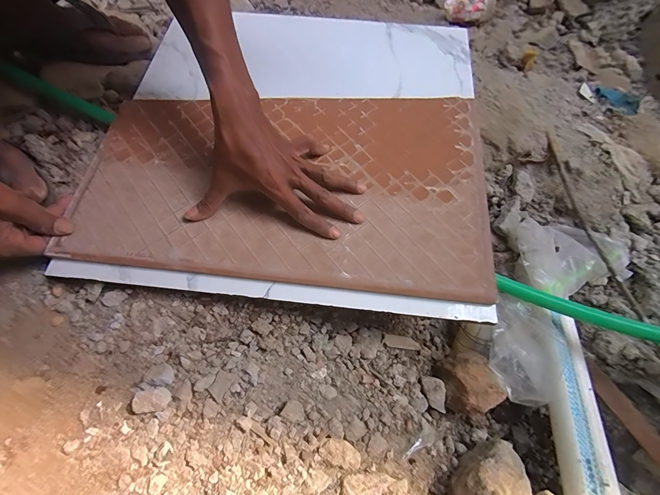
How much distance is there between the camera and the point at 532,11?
72.9 cm

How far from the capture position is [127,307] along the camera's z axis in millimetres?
370

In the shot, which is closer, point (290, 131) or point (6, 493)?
point (6, 493)

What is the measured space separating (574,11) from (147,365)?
1.072m

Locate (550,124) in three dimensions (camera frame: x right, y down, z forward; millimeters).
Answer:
(370, -206, 543)

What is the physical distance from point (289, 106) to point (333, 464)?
0.442 m

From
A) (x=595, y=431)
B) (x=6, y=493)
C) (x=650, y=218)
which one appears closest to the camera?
(x=6, y=493)

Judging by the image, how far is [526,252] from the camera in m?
0.422

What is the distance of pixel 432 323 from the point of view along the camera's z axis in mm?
464

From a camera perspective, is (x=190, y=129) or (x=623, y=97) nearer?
(x=190, y=129)

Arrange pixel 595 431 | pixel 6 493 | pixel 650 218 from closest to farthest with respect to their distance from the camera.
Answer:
pixel 6 493
pixel 595 431
pixel 650 218

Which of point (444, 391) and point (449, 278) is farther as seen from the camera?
point (444, 391)

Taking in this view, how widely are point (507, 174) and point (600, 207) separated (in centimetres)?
14.3

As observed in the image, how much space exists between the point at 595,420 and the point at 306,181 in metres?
0.423

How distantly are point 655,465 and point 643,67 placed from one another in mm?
730

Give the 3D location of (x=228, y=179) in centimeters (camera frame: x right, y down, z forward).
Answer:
(-11.0, -7.4, 35.1)

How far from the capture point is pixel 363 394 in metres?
0.372

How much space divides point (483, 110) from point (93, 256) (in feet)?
1.933

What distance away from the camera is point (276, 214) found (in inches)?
15.03

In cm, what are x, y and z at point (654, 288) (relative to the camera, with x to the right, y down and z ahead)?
(44.4, 5.7, 44.3)

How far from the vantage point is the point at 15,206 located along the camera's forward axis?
1.094 feet

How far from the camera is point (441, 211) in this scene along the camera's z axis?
382mm

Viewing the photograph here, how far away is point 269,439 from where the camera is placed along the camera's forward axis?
1.057ft
